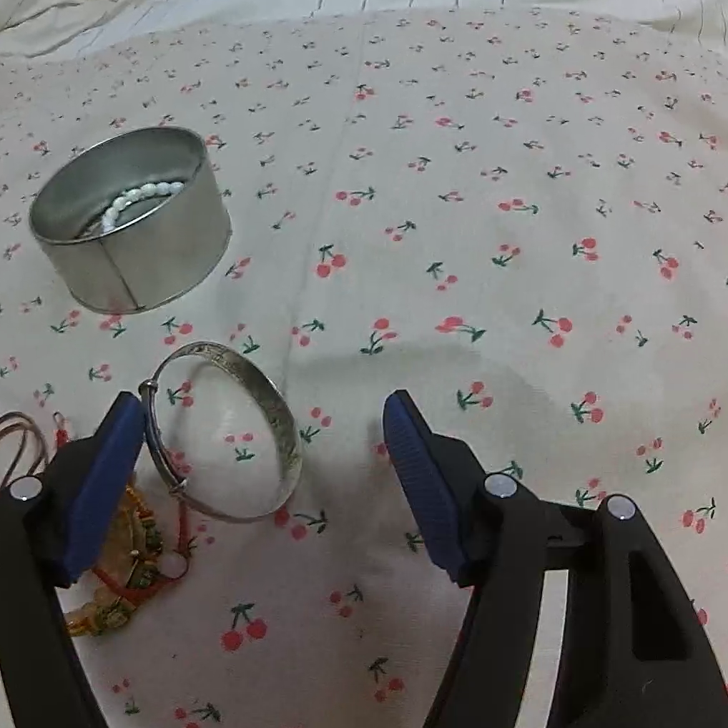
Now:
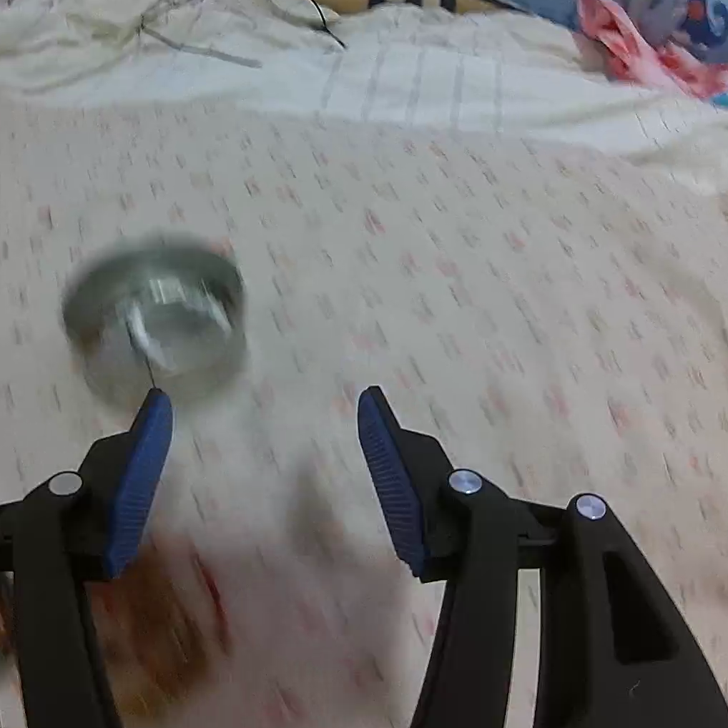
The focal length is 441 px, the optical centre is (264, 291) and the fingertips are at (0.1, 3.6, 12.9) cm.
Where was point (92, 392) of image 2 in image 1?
[72, 293]
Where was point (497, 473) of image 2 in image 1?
[520, 331]
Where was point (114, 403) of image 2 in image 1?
[88, 296]
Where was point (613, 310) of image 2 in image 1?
[646, 154]
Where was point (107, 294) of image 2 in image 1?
[85, 196]
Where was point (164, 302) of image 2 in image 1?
[145, 198]
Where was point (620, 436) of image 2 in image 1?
[667, 285]
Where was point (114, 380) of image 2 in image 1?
[92, 277]
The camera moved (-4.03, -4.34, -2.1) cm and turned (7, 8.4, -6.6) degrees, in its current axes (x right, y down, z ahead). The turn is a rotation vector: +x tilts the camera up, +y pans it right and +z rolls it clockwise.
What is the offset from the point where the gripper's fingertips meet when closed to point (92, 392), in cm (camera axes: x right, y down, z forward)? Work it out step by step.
Match in image 1: (72, 293)
Lens distortion: large, but it has little effect on this depth
With the camera's turn undone = (72, 293) rotated by (-7, -8.4, 6.6) degrees = (-14, 321)
Shift in x = -14 − 92 = -106 px
Pixels from centre = -14 − 264 = -278 px
Depth = (focal length × move right − pixels from centre × move ahead) ÷ shift = (441 × (-4.03) − (-278) × (-2.1)) ÷ (-106) = (-1777.23 − 583.8) ÷ (-106) = -2361.03 ÷ (-106) = 22.3 cm
Right of the camera ≈ -9.4 cm
Down from the camera ≈ 5.5 cm
Offset = (right, down, depth) − fingertips = (-9.4, 5.5, 22.3) − (0.1, 3.6, 12.9) = (-9.5, 1.9, 9.4) cm
Between the fingers? no
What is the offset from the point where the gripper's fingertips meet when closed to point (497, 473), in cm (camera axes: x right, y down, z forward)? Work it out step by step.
Match in image 1: (520, 331)
Lens distortion: too large to triangulate
Depth by eye ≈ 17.0 cm
Right of the camera ≈ 10.7 cm
Down from the camera ≈ 8.4 cm
Offset = (right, down, depth) − fingertips = (10.7, 8.4, 17.0) − (0.1, 3.6, 12.9) = (10.6, 4.8, 4.1) cm
Between the fingers? no
